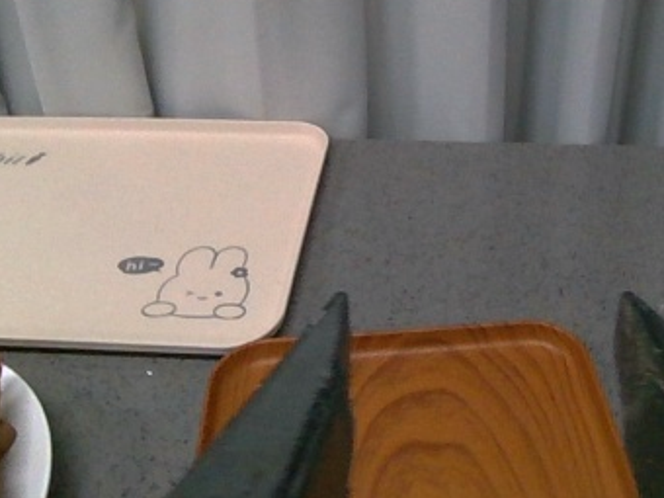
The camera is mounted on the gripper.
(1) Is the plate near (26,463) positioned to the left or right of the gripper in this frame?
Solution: left
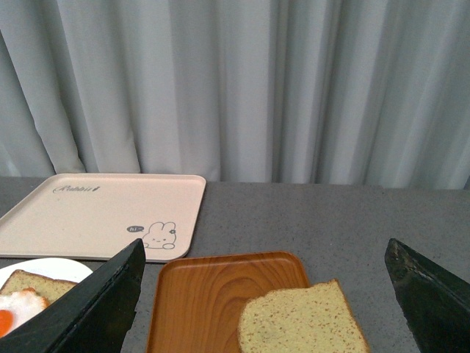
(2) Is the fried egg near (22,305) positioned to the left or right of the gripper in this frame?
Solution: left
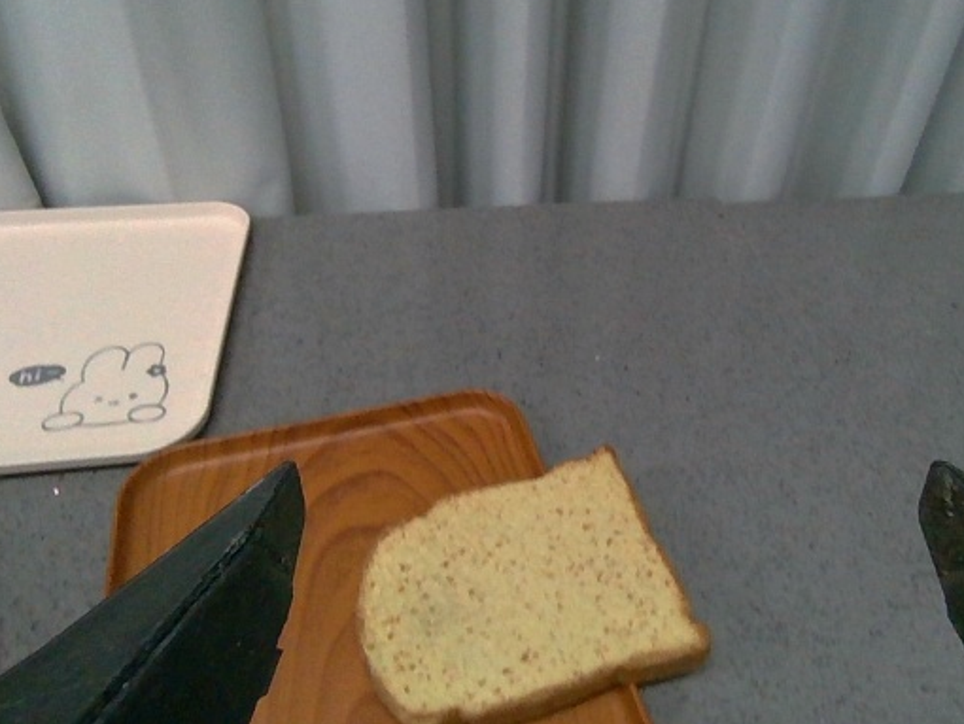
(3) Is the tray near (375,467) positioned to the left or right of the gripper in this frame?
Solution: left
